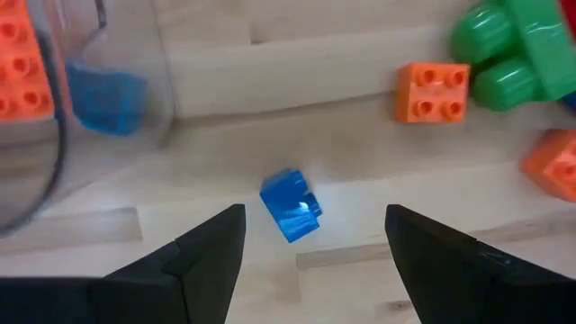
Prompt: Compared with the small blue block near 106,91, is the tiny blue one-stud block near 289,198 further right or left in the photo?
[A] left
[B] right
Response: B

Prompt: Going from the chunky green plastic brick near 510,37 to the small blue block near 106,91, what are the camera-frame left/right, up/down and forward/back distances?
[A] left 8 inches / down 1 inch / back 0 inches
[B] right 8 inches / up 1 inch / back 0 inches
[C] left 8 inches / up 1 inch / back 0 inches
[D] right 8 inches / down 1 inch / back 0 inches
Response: A

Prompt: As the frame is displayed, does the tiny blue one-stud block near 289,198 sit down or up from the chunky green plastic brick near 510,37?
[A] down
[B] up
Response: A

